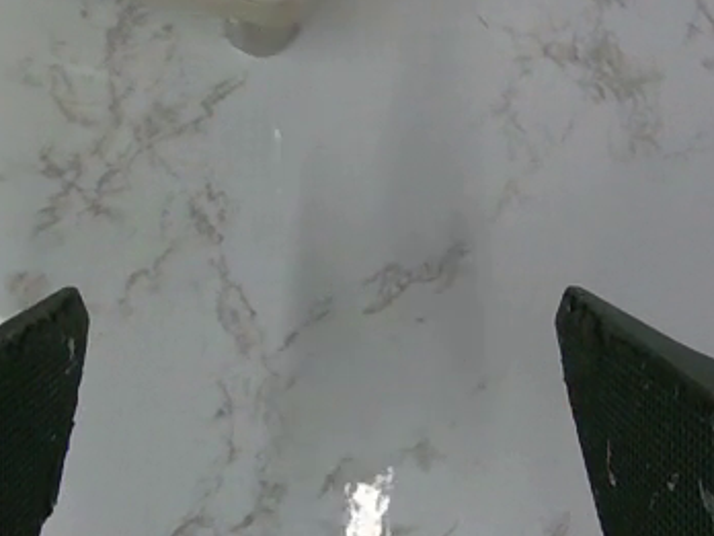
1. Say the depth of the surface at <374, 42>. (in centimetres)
26.5 cm
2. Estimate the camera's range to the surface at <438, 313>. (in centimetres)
26.1 cm
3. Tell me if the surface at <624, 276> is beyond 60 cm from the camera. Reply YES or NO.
NO
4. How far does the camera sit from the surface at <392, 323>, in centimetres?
25.9 cm
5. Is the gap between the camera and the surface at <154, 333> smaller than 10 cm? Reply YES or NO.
NO
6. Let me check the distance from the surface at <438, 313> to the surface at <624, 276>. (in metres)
0.063 m
